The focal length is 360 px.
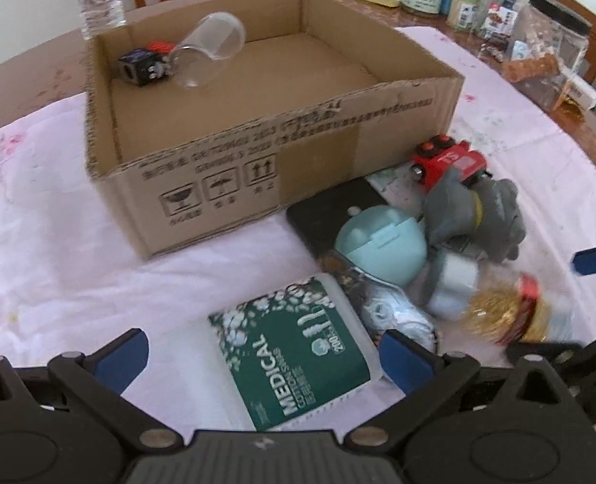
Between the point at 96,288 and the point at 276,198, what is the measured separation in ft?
0.42

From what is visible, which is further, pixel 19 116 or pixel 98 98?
pixel 19 116

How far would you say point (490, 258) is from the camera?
21.0 centimetres

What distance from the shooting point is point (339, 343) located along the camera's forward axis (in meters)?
0.15

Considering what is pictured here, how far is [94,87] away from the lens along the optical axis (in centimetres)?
21.2

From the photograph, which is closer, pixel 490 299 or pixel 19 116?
pixel 490 299

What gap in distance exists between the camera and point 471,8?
1.502ft

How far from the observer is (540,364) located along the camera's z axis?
0.261 feet

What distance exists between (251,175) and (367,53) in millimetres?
206

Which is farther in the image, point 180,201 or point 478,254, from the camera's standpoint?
point 478,254

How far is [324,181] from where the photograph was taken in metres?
0.24

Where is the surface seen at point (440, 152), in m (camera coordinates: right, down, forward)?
(0.103, -0.063, 0.237)

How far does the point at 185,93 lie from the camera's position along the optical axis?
0.30 m

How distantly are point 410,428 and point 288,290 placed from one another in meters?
0.10

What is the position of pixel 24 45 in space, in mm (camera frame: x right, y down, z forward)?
(-908, -686, 810)

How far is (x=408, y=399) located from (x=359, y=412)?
11.0 cm

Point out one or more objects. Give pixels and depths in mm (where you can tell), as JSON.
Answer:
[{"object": "red toy train", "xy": [451, 163]}, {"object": "small black toy", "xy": [143, 65], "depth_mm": 289}, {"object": "grey plush", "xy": [477, 213], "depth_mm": 196}, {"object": "open cardboard box", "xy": [220, 165], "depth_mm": 181}, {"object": "green medical pack", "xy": [299, 365], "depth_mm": 144}, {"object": "clear tube", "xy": [213, 48]}]

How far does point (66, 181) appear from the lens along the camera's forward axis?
244 mm
